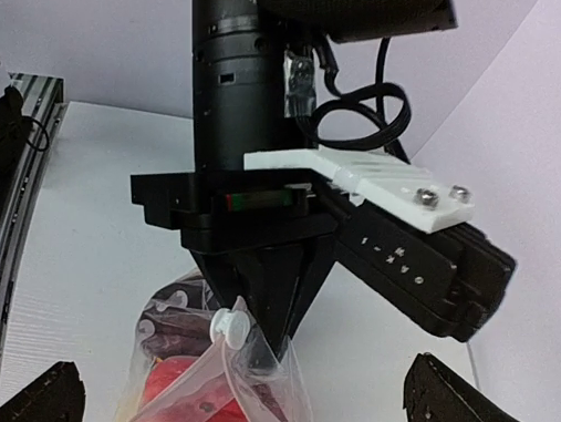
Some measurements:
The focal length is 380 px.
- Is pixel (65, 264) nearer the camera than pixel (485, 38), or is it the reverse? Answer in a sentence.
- Of the two, pixel (65, 264) and pixel (485, 38), the one nearest the camera is pixel (65, 264).
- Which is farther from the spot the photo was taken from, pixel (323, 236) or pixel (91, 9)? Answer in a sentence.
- As for pixel (323, 236) and pixel (91, 9), the farther away is pixel (91, 9).
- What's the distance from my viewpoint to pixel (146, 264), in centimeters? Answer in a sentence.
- The estimated depth of pixel (146, 264) from the camera is 46.7 centimetres.
